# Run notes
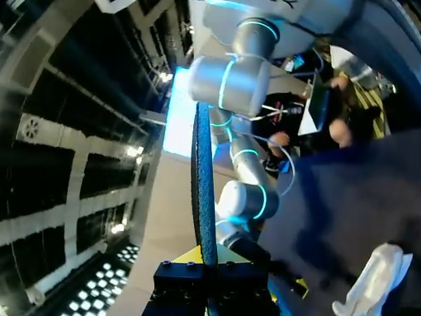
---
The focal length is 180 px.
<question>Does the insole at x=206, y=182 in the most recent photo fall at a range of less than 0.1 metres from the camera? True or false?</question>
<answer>true</answer>
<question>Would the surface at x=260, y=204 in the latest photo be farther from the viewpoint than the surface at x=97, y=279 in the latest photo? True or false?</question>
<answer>false</answer>
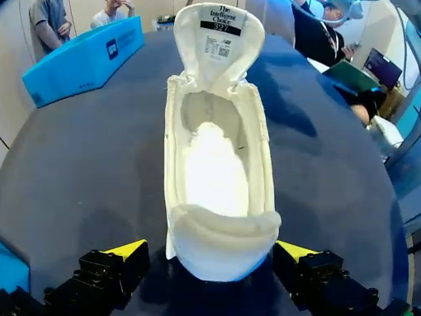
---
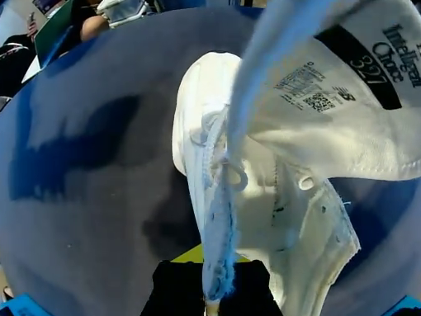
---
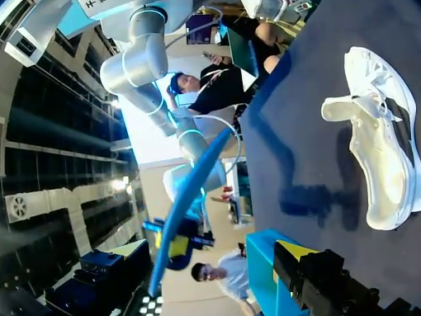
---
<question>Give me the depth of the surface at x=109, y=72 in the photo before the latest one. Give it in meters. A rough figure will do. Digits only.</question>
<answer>0.2</answer>
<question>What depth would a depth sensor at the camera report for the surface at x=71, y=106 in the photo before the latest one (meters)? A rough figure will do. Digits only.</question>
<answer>0.2</answer>
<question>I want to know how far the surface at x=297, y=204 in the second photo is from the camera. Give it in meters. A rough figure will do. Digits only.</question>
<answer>0.2</answer>
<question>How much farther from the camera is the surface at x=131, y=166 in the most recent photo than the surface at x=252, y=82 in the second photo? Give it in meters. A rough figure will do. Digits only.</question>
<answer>5.3</answer>
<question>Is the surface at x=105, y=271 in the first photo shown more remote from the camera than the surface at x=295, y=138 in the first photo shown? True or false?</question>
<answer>true</answer>
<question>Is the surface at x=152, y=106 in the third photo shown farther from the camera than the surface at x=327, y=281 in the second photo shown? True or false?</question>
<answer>true</answer>
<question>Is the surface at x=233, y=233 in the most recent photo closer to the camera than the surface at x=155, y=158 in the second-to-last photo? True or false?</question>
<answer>false</answer>
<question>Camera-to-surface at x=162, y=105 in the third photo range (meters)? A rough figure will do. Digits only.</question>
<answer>0.2</answer>
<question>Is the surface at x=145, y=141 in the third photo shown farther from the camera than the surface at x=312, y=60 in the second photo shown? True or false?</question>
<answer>false</answer>
